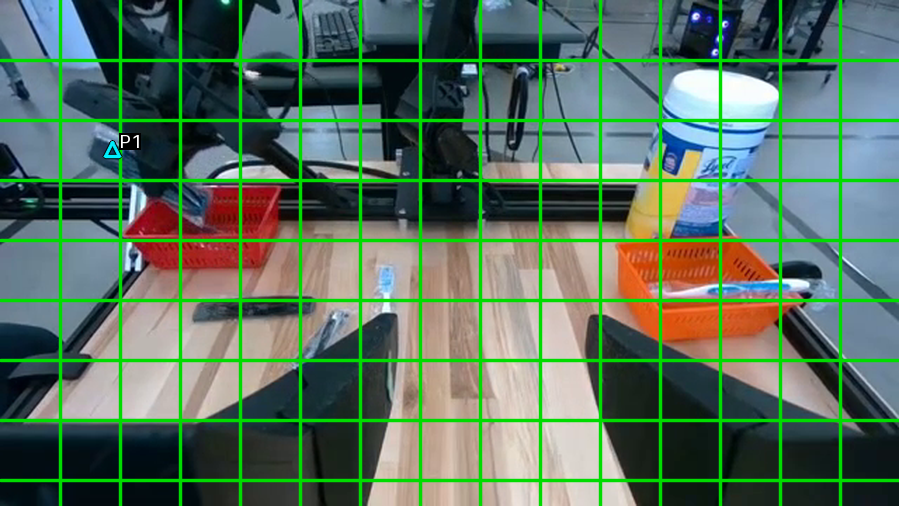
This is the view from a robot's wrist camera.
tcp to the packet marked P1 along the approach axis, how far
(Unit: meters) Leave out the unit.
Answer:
0.316
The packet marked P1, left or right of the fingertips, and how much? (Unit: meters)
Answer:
left by 0.313
